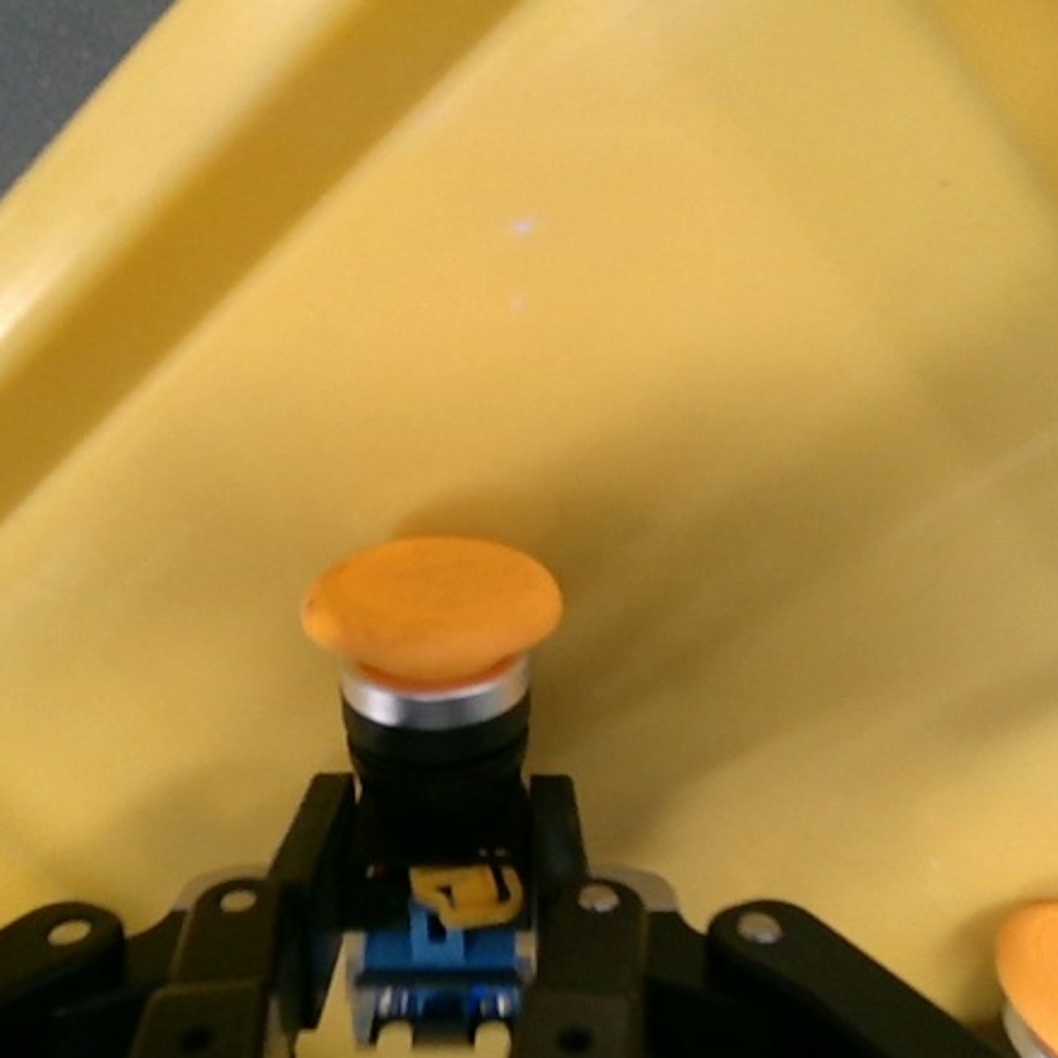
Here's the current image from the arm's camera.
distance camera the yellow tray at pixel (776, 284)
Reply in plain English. The camera is separated from the yellow tray at pixel (776, 284) by 14.3 cm.
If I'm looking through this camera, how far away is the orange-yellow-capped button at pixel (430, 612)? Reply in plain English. Measured from the camera, the orange-yellow-capped button at pixel (430, 612) is 13.2 cm away.
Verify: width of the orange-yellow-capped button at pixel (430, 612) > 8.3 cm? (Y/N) N
